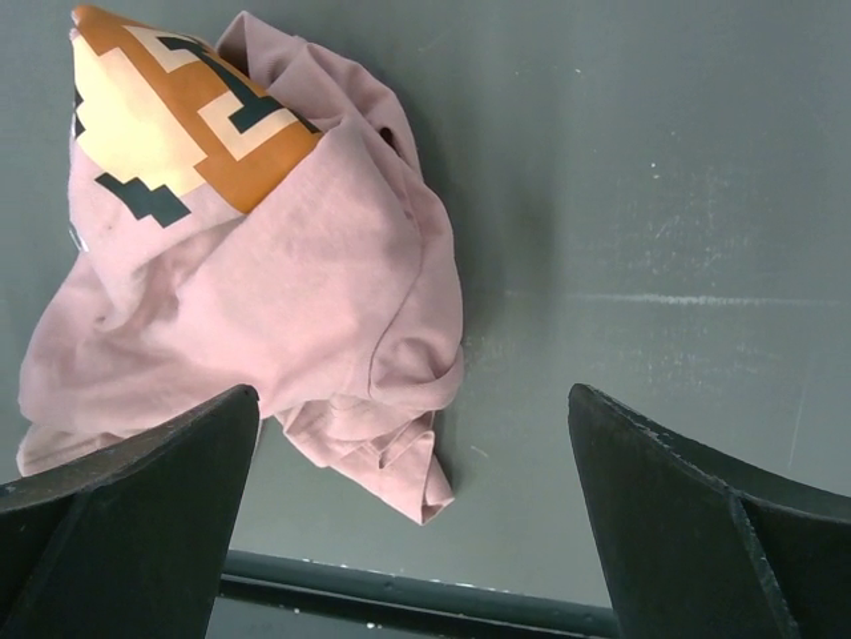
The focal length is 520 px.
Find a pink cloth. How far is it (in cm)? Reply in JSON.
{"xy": [321, 300], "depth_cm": 20.1}
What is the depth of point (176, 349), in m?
0.274
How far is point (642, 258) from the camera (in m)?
0.243
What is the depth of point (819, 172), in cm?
21.7
